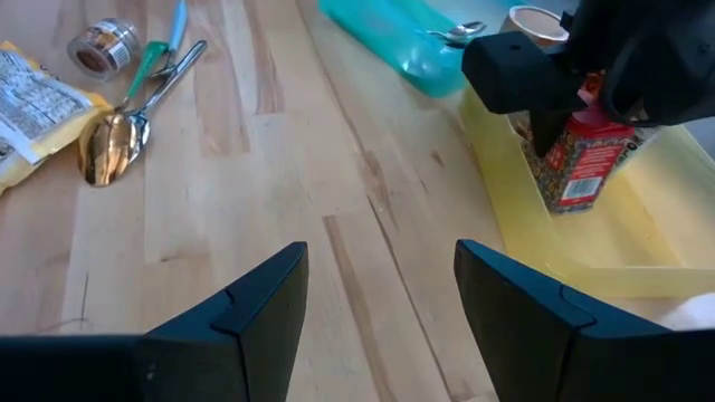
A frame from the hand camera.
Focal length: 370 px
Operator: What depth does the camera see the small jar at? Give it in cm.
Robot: approx. 33.2 cm
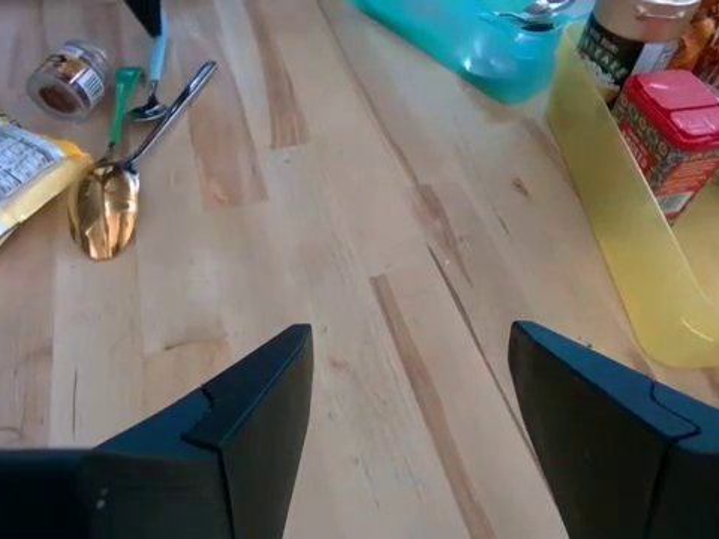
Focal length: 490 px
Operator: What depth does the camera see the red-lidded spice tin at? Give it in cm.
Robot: approx. 26.7 cm
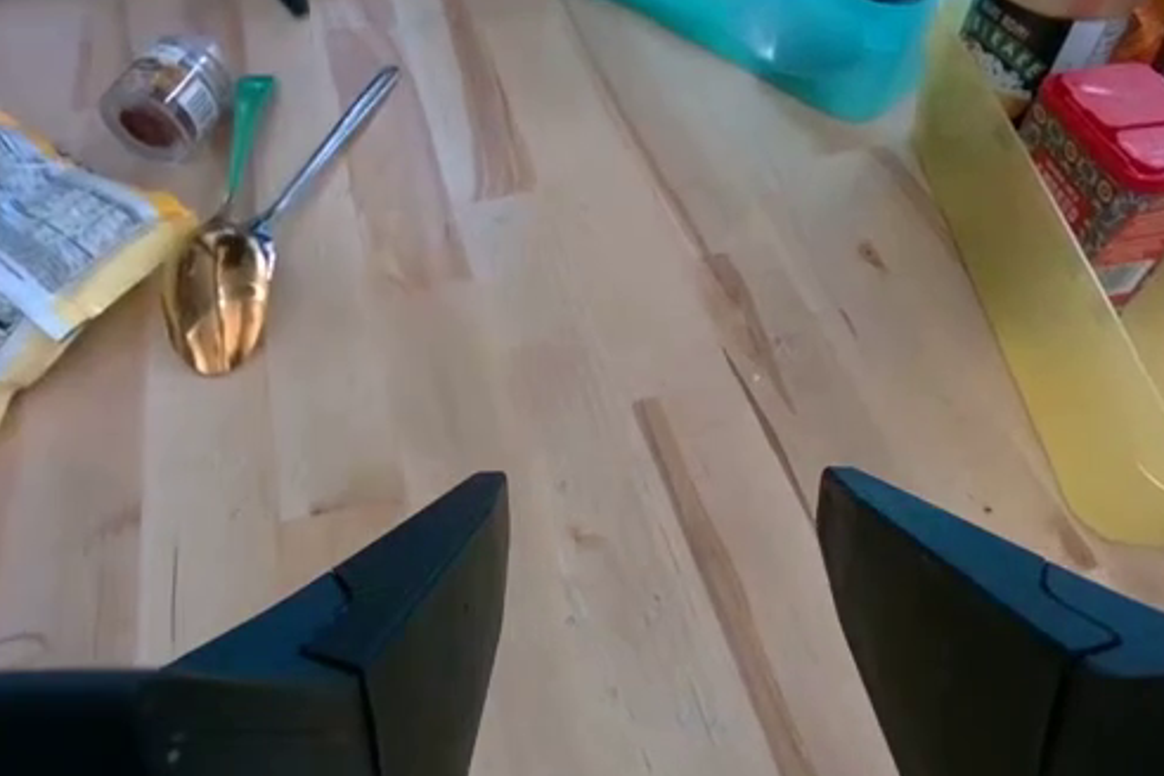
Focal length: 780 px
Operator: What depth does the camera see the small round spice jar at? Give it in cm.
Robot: approx. 35.2 cm
